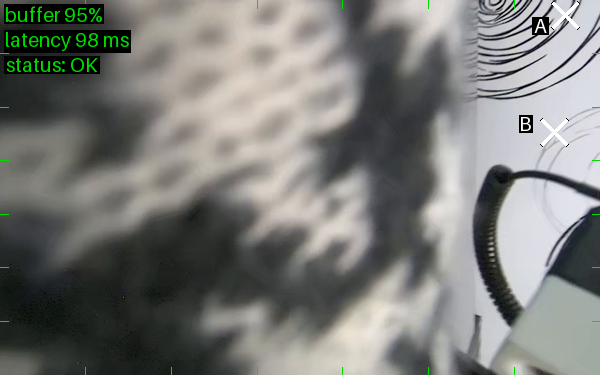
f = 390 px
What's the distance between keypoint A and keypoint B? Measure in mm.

162

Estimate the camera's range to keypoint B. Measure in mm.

670

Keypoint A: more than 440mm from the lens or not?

yes

